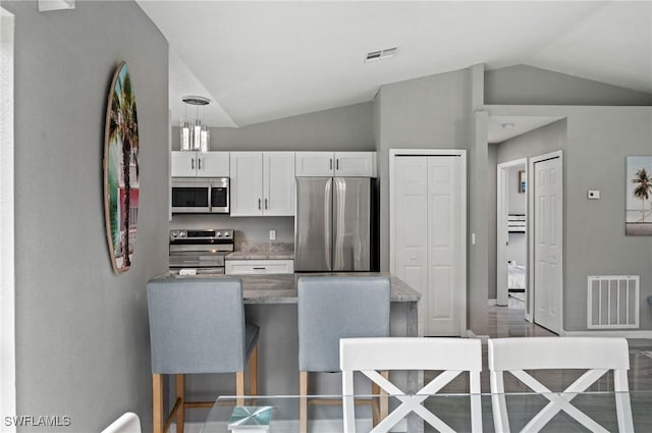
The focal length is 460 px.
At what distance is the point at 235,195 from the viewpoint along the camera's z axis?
525 centimetres

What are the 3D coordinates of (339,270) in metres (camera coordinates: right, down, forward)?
(0.14, 0.56, 4.79)

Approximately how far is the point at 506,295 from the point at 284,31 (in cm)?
525

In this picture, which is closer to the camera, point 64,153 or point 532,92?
point 64,153

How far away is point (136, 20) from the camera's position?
2.24m

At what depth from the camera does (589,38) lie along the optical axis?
4102mm

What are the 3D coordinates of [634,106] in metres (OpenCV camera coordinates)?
(3.29, -1.18, 4.91)

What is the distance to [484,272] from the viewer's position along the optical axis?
4.71m

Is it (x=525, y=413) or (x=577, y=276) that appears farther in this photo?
(x=577, y=276)

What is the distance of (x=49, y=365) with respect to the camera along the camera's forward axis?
4.68 ft

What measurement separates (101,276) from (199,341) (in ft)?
1.85

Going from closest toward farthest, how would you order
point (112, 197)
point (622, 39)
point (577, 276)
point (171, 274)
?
1. point (112, 197)
2. point (171, 274)
3. point (622, 39)
4. point (577, 276)

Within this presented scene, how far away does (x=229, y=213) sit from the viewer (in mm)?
5305

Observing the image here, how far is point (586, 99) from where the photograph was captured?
501 cm

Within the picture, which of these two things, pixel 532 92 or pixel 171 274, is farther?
pixel 532 92

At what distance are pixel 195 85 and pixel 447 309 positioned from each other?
3.32 meters

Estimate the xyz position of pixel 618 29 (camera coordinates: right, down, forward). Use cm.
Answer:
(245, -157, 385)

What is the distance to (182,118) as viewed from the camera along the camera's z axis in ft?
16.2

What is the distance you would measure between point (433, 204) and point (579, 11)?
2.13m

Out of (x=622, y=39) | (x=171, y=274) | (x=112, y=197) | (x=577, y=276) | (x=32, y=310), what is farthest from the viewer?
(x=577, y=276)

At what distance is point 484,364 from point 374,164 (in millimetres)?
2380

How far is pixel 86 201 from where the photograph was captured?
5.54 ft

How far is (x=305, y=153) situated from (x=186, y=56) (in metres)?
2.34
